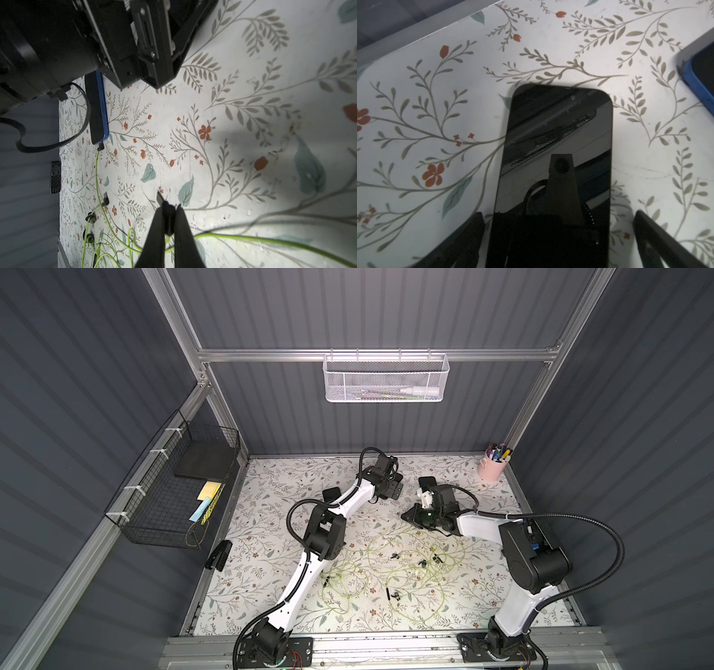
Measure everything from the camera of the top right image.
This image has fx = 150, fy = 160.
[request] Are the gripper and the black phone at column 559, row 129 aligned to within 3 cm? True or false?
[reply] false
